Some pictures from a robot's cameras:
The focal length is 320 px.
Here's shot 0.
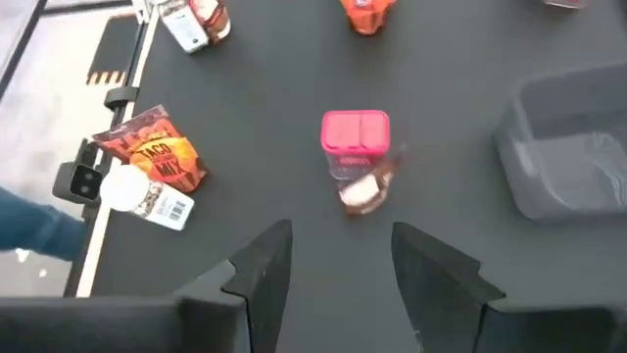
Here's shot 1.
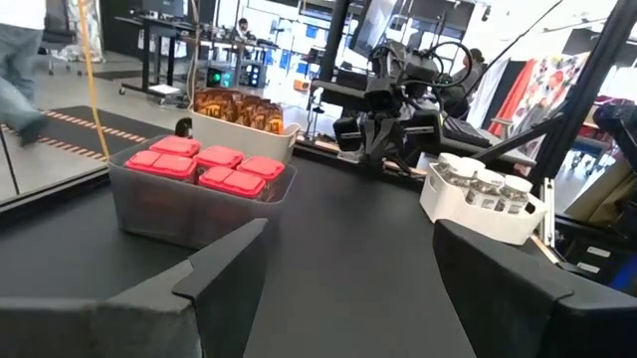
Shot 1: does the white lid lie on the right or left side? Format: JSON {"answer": "right"}
